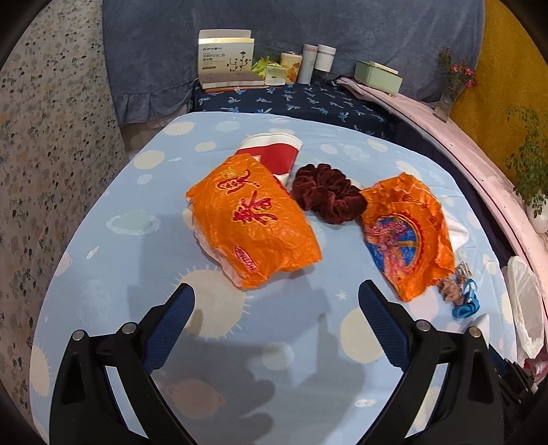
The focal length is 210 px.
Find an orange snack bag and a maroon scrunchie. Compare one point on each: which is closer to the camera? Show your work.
Orange snack bag: at (250, 224), depth ≈ 16.7 cm
Maroon scrunchie: at (322, 189), depth ≈ 21.3 cm
Depths: 16.7 < 21.3
Closer to the camera: orange snack bag
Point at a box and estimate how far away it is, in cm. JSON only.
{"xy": [223, 50], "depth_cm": 55.3}
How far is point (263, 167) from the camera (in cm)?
20.3
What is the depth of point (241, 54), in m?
0.59
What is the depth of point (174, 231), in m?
0.20
